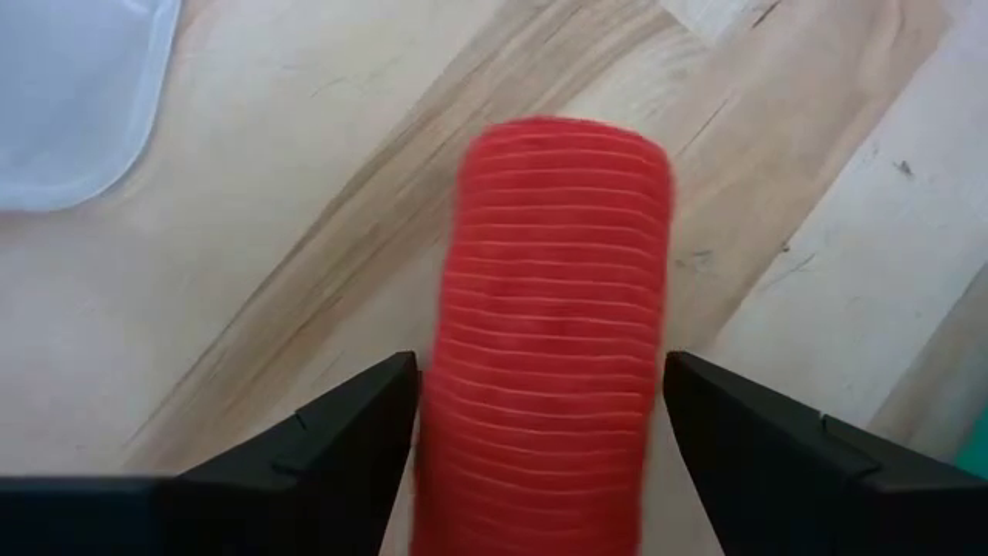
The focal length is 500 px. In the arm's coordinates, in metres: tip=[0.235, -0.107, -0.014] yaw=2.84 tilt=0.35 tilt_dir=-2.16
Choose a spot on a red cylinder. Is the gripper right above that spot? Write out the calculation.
Red cylinder: pixel (550, 323)
Spot straight below the gripper: (544, 369)
Offset right in the picture ≈ -0.004 m
Offset up in the picture ≈ 0.012 m
Picture right, in the arm's axes = (cos(yaw), sin(yaw)) = (cos(2.84), sin(2.84)) = (-0.955, 0.297)
Picture up, in the arm's axes = (-sin(yaw), cos(yaw)) = (-0.297, -0.955)
Move = offset right * picture right + offset up * picture up = -0.004 * (-0.955, 0.297) + 0.012 * (-0.297, -0.955) = (0.000, -0.013) m
Goal = tip + move = (0.235, -0.107) + (0.000, -0.013) = (0.235, -0.120) m
Distance to move = sqrt(0.000^2 + (-0.013)^2) = 0.013 m
Lined up (within 0.02 m)? 0.013 < 0.02, so yes
